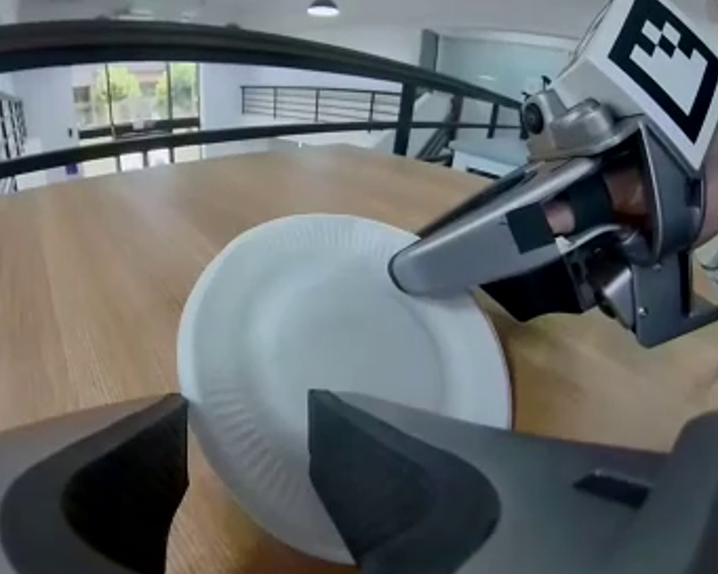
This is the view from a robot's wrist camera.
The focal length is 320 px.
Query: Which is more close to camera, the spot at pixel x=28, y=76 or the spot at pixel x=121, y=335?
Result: the spot at pixel x=121, y=335
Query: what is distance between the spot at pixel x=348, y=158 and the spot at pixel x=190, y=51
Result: about 40.5 centimeters
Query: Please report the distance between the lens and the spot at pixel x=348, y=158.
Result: about 65.8 centimeters
